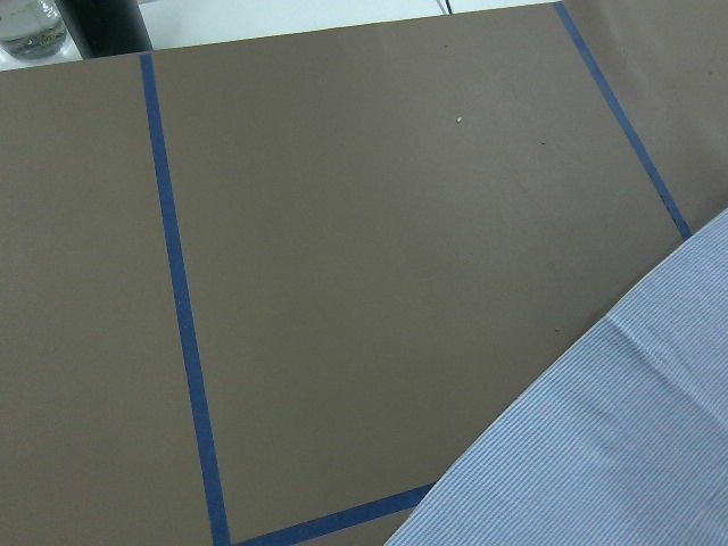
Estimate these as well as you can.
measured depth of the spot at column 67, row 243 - 37.9 cm.
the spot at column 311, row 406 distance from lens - 35.1 cm.
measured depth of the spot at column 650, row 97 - 49.2 cm.
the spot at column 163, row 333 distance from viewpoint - 36.0 cm.
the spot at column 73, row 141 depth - 41.2 cm.
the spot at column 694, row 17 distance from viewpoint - 54.2 cm.
